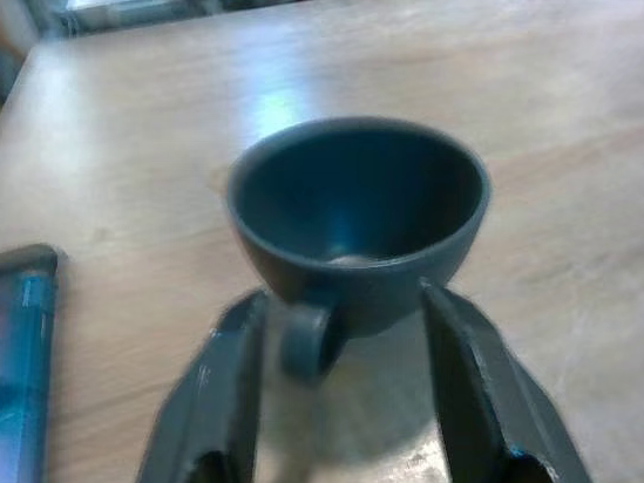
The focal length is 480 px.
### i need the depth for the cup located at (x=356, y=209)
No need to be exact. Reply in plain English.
From the viewpoint of this photo, the cup located at (x=356, y=209) is 207 mm away.

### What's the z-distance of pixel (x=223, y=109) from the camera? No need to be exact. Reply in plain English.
The scene depth at pixel (x=223, y=109) is 388 mm.

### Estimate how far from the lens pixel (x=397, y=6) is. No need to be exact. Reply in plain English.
Pixel (x=397, y=6) is at a depth of 561 mm.

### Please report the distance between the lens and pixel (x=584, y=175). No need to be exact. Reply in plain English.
Pixel (x=584, y=175) has a depth from the camera of 279 mm.

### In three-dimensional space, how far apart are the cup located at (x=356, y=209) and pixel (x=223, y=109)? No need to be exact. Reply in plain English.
Taking depth into account, the cup located at (x=356, y=209) and pixel (x=223, y=109) are 225 mm apart.

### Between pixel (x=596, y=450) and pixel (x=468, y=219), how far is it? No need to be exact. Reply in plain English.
As the crow flies, pixel (x=468, y=219) to pixel (x=596, y=450) is 85 mm.

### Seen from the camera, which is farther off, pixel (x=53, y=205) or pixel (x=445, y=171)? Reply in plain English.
When pixel (x=53, y=205) and pixel (x=445, y=171) are compared by camera distance, the farther is pixel (x=53, y=205).

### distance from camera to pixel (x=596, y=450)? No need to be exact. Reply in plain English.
Looking through the camera, pixel (x=596, y=450) is about 156 mm away.

